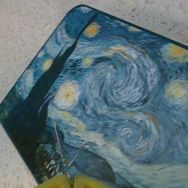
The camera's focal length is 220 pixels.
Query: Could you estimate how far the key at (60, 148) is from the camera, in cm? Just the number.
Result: 14.8
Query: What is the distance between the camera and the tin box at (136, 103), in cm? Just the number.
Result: 13.4
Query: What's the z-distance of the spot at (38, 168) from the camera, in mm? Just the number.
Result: 151
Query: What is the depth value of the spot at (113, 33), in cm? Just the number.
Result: 16.3
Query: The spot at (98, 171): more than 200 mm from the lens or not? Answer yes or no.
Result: No.
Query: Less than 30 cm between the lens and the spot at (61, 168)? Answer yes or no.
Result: Yes.
